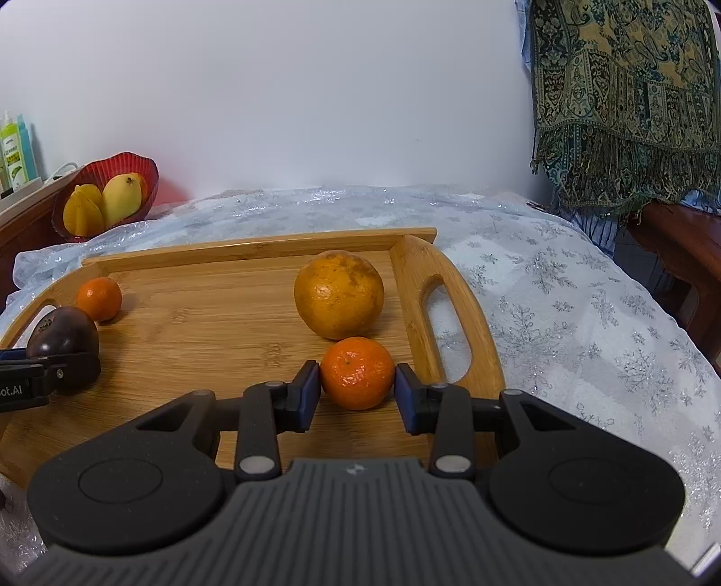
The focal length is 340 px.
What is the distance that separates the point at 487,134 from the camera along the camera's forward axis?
54.8cm

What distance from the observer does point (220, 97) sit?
50.0cm

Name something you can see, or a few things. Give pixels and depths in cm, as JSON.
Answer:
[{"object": "large yellow-orange citrus", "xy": [338, 293], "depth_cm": 17.7}, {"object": "tray", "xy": [253, 246], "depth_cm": 28.5}, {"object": "small mandarin", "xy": [357, 372], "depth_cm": 14.6}]

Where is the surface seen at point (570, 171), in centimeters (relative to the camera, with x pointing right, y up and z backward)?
(32.7, 17.8, -41.8)

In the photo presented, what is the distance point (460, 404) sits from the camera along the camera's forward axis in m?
0.083

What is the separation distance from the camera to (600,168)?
1.397 feet

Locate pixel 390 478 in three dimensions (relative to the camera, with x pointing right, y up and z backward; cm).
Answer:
(0.6, -3.4, -5.3)

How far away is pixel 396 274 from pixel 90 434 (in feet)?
0.799

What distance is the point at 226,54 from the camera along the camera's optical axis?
1.495ft

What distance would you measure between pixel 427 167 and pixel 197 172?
443 millimetres

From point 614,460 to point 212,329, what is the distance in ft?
0.744

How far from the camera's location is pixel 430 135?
0.553 metres

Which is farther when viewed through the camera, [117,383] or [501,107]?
[501,107]

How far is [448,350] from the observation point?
0.624ft

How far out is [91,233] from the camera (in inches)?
15.43

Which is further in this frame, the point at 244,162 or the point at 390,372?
the point at 244,162

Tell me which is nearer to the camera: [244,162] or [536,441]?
[536,441]

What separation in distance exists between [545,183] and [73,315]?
0.756 m
